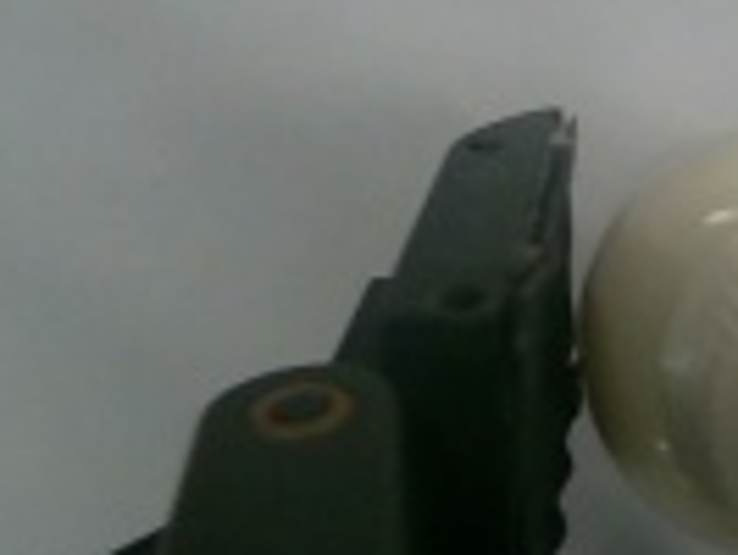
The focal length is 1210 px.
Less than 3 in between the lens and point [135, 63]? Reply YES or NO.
NO.
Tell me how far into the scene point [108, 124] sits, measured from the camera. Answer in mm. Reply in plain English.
Measured from the camera, point [108, 124] is 143 mm away.
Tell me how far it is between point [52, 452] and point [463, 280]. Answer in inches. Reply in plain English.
The distance from point [52, 452] to point [463, 280] is 3 in.
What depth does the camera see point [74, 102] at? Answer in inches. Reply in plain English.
Point [74, 102] sits 6 in from the camera.
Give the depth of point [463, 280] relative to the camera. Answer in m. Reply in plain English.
Point [463, 280] appears at a camera distance of 0.08 m.
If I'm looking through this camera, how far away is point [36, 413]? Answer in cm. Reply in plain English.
Point [36, 413] sits 15 cm from the camera.
